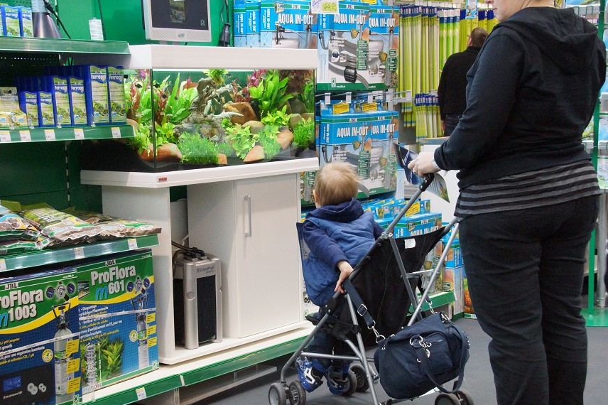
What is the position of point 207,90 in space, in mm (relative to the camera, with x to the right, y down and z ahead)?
(-483, -557, 4006)

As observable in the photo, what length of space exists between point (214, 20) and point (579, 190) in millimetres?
2669

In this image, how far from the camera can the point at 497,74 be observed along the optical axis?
2.66 m

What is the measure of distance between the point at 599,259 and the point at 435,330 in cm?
291

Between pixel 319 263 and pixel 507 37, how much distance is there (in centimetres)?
149

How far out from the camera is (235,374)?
13.7 feet

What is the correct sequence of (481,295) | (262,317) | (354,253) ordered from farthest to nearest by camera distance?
(262,317)
(354,253)
(481,295)

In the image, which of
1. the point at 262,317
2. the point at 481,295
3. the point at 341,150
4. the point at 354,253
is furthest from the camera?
the point at 341,150

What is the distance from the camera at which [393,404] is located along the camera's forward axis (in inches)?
153

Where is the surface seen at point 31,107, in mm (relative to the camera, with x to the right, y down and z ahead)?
(-1160, -404, 3415)

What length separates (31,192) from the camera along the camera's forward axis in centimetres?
386

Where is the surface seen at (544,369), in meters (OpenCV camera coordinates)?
(0.84, 0.58, 2.81)

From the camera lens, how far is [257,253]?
4247mm

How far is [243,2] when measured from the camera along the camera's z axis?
479cm

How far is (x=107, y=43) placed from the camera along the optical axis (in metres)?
3.62

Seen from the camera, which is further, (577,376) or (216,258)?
(216,258)

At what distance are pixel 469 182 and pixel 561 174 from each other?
312mm

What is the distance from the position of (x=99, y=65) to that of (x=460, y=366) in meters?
2.18

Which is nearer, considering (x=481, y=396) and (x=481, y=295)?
(x=481, y=295)

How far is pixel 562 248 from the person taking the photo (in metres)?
2.85

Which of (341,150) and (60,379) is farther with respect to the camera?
(341,150)

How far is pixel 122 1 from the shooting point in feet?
13.6

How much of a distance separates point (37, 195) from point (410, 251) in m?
1.82
